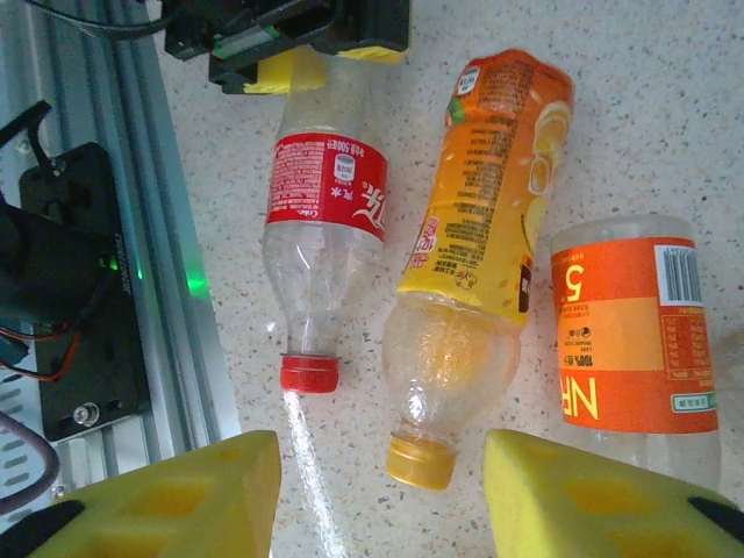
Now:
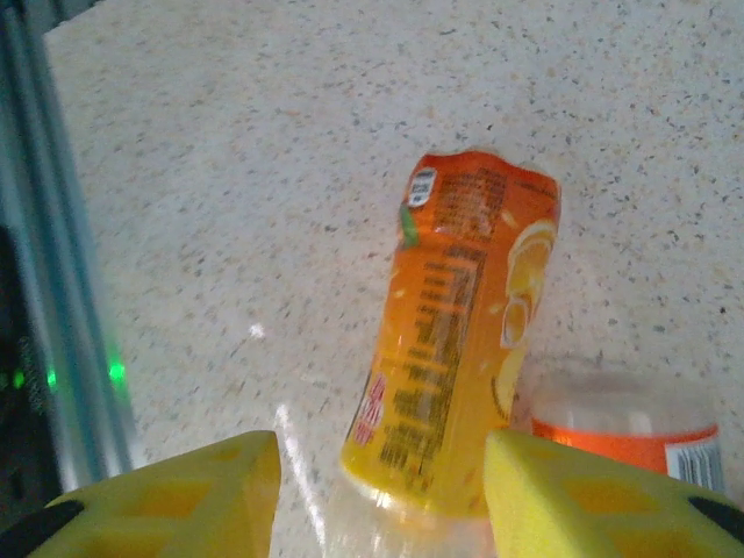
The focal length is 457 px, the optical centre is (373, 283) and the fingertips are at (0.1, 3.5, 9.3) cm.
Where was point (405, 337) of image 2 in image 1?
[454, 186]
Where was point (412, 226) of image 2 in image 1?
[459, 109]
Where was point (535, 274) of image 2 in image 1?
[554, 144]
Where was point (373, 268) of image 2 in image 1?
[419, 172]
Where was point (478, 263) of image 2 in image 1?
[512, 127]
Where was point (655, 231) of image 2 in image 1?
[649, 141]
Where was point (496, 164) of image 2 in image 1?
[527, 58]
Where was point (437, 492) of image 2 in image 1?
[479, 289]
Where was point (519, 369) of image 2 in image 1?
[541, 217]
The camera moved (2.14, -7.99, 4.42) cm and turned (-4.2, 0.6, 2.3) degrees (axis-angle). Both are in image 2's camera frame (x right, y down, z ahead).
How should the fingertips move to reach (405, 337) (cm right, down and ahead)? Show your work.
Match in image 1: (454, 186)
Lens distortion: small
With the camera's turn undone = (454, 186) rotated by (4.2, -0.6, -2.3) degrees = (446, 147)
Parallax in y = 147 - 337 = -190 px
Pixels from centre = 147 - 283 = -136 px
Depth = (focal length · move down - pixels from centre · move ahead) / parallax = (457 · (-7.99) - (-136) · 4.42) / (-190) = (-3651.43 - (-601.12)) / (-190) = -3050.31 / (-190) = 16.1 cm
Right of the camera = (x - centre x) · depth / focal length = (405 - 373) · 16.1 / 457 = 1.1 cm
Down from the camera = (y - centre y) · depth / focal length = (337 - 283) · 16.1 / 457 = 1.9 cm
From the fingertips = (right, down, depth) - fingertips = (1.1, 1.9, 16.1) - (0.1, 3.5, 9.3) = (1.0, -1.6, 6.8) cm
If I closed now, would that point be between the fingertips? no
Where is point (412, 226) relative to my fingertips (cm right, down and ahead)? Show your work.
Match in image 1: (459, 109)
Lens distortion: small
With the camera's turn undone = (459, 109) rotated by (4.2, -0.6, -2.3) degrees = (449, 66)
Parallax in y = 66 - 226 = -160 px
Pixels from centre = 66 - 283 = -217 px
Depth = (focal length · move down - pixels from centre · move ahead) / parallax = (457 · (-7.99) - (-217) · 4.42) / (-160) = (-3651.43 - (-959.14)) / (-160) = -2692.29 / (-160) = 16.8 cm
Right of the camera = (x - centre x) · depth / focal length = (412 - 373) · 16.8 / 457 = 1.4 cm
Down from the camera = (y - centre y) · depth / focal length = (226 - 283) · 16.8 / 457 = -2.1 cm
From the fingertips = (right, down, depth) - fingertips = (1.4, -2.1, 16.8) - (0.1, 3.5, 9.3) = (1.3, -5.6, 7.5) cm
If I closed now, would that point be between the fingertips? no
